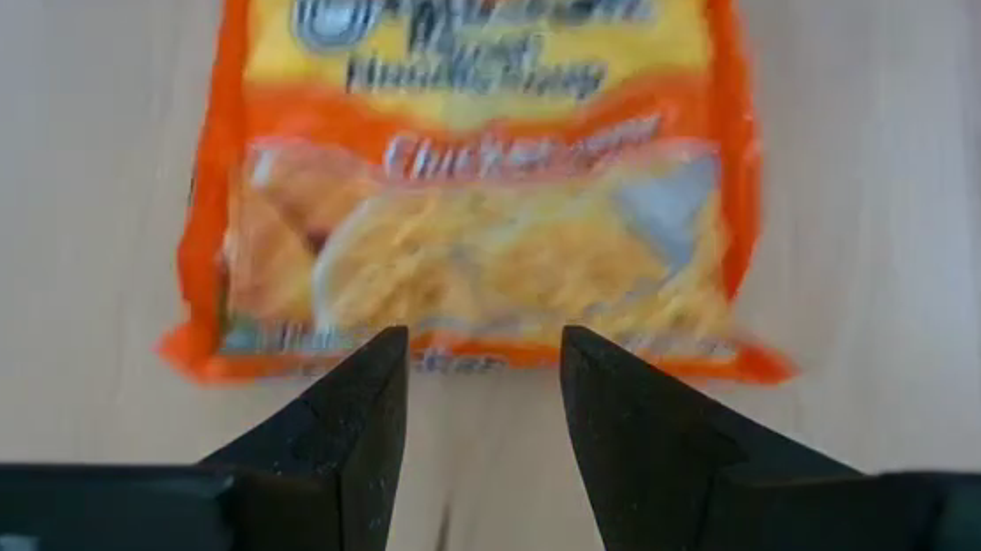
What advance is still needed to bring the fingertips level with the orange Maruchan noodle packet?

0.044 meters

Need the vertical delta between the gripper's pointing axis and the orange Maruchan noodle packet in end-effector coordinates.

0.027 meters up

